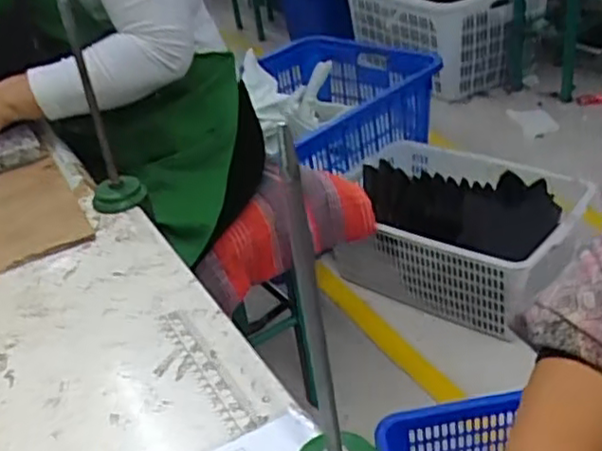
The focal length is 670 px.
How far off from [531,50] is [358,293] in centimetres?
164.1

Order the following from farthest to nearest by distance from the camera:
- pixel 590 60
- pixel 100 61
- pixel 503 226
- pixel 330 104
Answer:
pixel 590 60
pixel 330 104
pixel 503 226
pixel 100 61

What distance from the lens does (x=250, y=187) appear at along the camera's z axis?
3.784 feet

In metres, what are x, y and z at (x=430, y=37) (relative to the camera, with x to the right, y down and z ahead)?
(0.466, -0.674, 2.434)

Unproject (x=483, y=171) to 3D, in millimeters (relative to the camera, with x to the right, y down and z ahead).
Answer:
(455, -135, 1680)

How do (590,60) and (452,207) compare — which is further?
(590,60)

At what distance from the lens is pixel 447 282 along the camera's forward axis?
4.806ft

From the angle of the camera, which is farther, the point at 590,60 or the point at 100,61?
the point at 590,60

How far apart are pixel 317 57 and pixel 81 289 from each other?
162.7 cm

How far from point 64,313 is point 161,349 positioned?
4.56 inches

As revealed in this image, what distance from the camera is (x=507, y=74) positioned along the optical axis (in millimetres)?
2657

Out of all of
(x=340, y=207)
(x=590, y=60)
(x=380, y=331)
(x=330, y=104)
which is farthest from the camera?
(x=590, y=60)

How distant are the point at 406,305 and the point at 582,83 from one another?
1.487 m

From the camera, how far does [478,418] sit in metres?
1.056

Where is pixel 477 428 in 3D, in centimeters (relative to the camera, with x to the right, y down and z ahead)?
(28.2, 32.6, 107.4)

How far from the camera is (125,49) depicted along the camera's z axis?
0.856m

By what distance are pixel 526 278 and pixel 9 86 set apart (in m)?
1.016

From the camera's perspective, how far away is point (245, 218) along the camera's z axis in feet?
3.532

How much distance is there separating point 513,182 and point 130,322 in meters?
1.239

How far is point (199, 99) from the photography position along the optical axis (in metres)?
0.970

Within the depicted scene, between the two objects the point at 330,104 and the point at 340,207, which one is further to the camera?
the point at 330,104

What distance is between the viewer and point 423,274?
149.3 centimetres

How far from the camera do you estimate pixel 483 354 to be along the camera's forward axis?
58.75 inches
